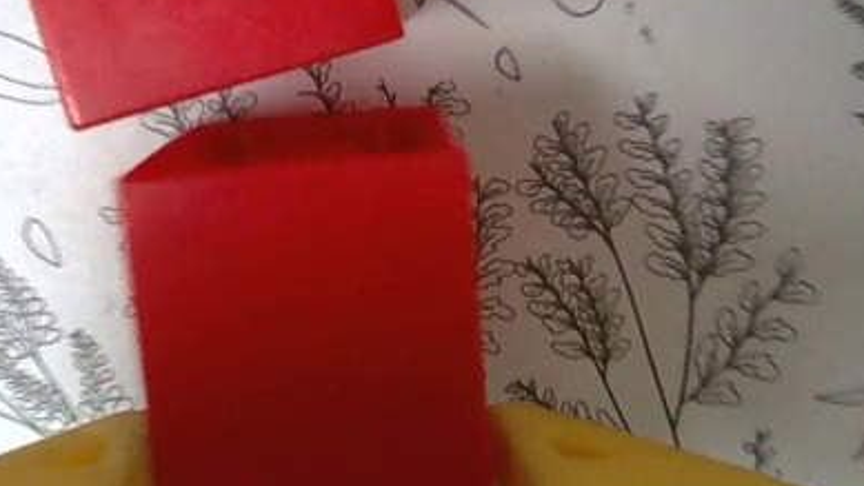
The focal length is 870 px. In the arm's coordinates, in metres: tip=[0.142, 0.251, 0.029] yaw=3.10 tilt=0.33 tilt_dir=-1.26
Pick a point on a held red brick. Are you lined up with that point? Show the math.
Held red brick: at (307, 340)
Where the gripper would land: (328, 447)
Offset right in the image: about -0.001 m
Offset up in the image: about 0.017 m
Image right, in the arm's axes = (cos(yaw), sin(yaw)) = (cos(3.10), sin(3.10)) = (-0.999, 0.042)
Image up, in the arm's axes = (-sin(yaw), cos(yaw)) = (-0.042, -0.999)
Move = offset right * image right + offset up * image up = -0.001 * (-0.999, 0.042) + 0.017 * (-0.042, -0.999) = (0.000, -0.017) m
New position = tip + move = (0.142, 0.251) + (0.000, -0.017) = (0.142, 0.234) m
Length of the move = sqrt(0.000^2 + (-0.017)^2) = 0.017 m
Lined up (within 0.02 m)? 0.017 < 0.02, so yes
